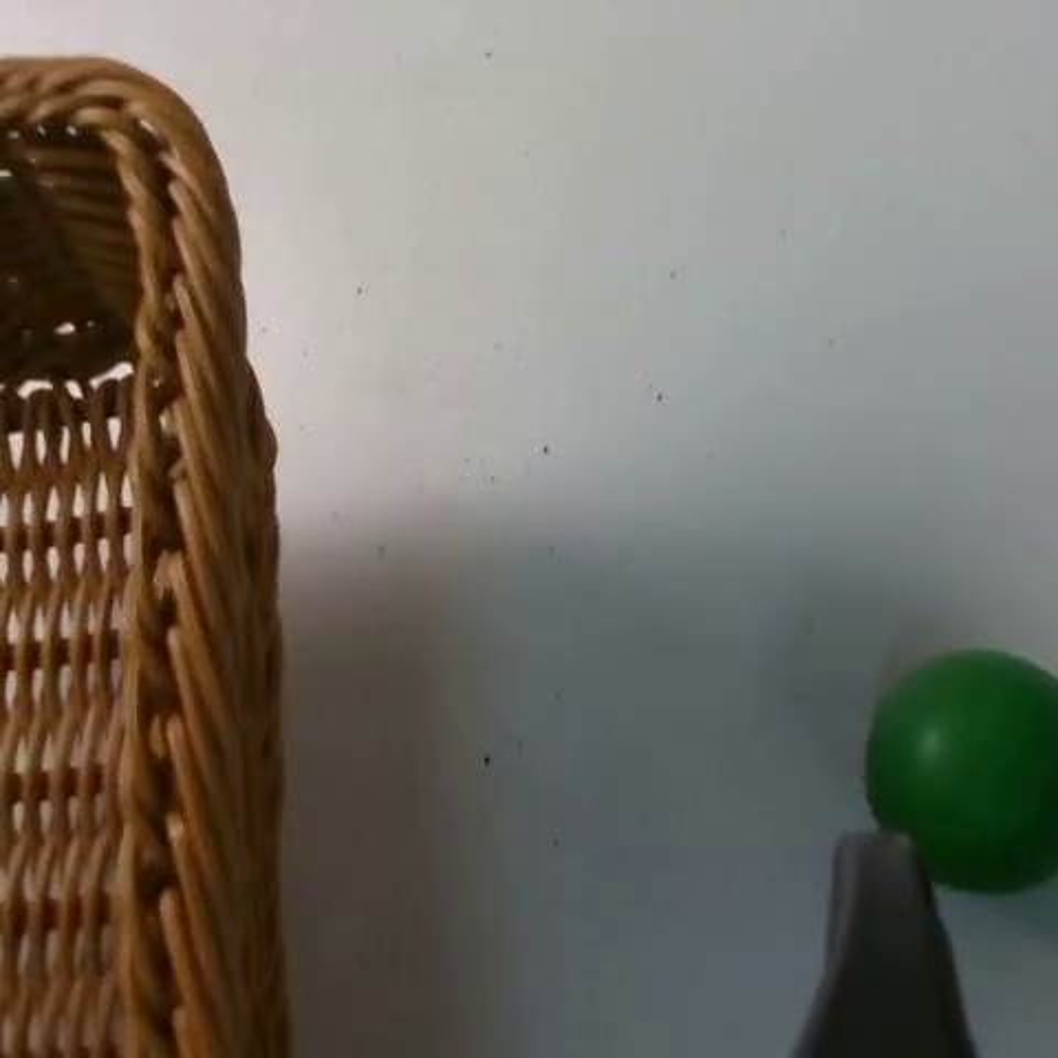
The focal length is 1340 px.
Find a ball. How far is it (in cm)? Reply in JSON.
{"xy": [981, 748], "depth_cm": 24.2}
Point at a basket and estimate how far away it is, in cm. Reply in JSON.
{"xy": [139, 726], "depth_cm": 20.3}
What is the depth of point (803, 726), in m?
0.291
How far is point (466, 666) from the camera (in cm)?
31.5
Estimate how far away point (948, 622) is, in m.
0.288
